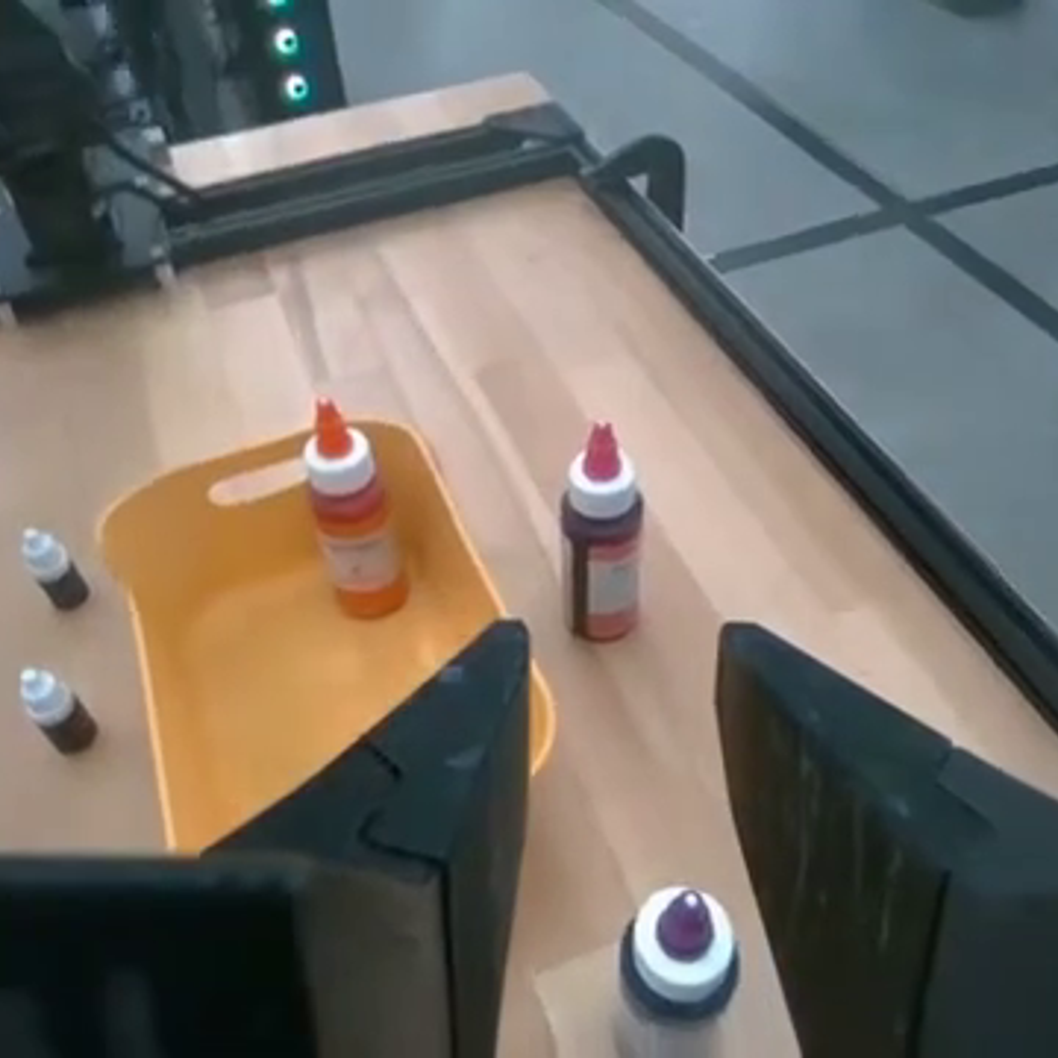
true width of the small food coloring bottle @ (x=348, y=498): 30 millimetres.
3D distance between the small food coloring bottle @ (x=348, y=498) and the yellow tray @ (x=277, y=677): 94 millimetres.
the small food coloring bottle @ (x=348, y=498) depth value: 403 millimetres.
